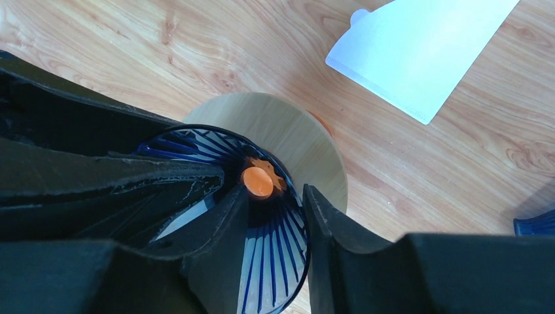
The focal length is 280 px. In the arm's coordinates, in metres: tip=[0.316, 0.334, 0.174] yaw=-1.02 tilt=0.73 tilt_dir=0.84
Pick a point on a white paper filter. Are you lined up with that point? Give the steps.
White paper filter: at (411, 45)
Going straight down, the gripper lands at: (269, 183)
Gap right in the picture ≈ 0.094 m
Gap up in the picture ≈ 0.096 m
Picture right, in the arm's axes = (cos(yaw), sin(yaw)) = (cos(-1.02), sin(-1.02)) = (0.523, -0.852)
Picture up, in the arm's axes = (-sin(yaw), cos(yaw)) = (0.852, 0.523)
Move = gap right × picture right + gap up × picture up = 0.094 × (0.523, -0.852) + 0.096 × (0.852, 0.523) = (0.131, -0.030) m
New position = tip + move = (0.316, 0.334) + (0.131, -0.030) = (0.447, 0.304) m
Length of the move = √(0.131² + (-0.030)²) = 0.134 m
Lined up (within 0.02 m)? 0.134 ≥ 0.02, so no
